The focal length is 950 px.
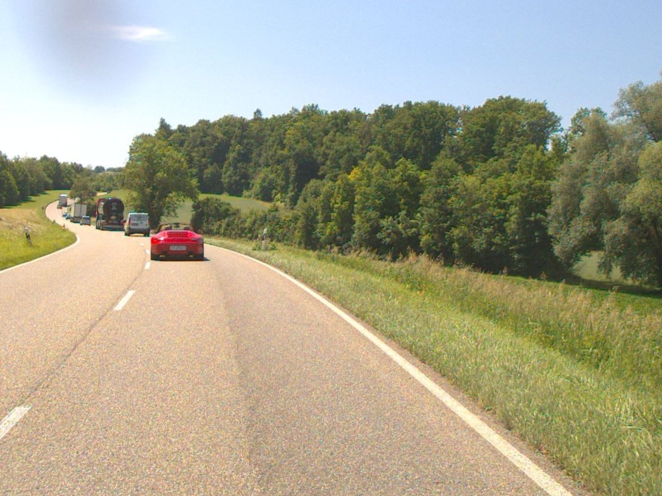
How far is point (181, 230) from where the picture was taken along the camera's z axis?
31602mm

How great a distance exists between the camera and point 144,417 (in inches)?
282

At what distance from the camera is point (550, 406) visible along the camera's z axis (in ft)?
23.7

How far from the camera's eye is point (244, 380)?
28.9 feet

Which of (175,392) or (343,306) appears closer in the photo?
(175,392)

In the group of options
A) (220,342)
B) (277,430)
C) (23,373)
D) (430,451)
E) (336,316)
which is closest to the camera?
(430,451)

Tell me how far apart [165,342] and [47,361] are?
1.94m

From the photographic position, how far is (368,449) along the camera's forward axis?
6.32 meters

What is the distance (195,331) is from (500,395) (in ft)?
18.5

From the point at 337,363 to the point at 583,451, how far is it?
13.7ft

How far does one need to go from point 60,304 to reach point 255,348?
20.4 ft

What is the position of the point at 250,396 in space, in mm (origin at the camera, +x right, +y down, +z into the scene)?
(-684, 1197, 8042)

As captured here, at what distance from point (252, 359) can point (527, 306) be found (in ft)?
34.6

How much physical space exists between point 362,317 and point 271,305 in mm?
2356

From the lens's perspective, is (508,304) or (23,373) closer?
(23,373)

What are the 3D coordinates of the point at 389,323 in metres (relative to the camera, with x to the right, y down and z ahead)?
(0.78, 0.96, 12.83)

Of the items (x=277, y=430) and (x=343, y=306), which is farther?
(x=343, y=306)

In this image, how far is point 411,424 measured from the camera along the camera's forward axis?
7149mm

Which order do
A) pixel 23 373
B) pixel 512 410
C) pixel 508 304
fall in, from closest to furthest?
pixel 512 410
pixel 23 373
pixel 508 304

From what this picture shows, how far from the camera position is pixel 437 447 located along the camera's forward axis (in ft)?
21.2

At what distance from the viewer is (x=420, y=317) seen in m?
13.6

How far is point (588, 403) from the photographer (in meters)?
7.20

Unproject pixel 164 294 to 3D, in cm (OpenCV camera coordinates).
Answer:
(-323, 86, 1832)
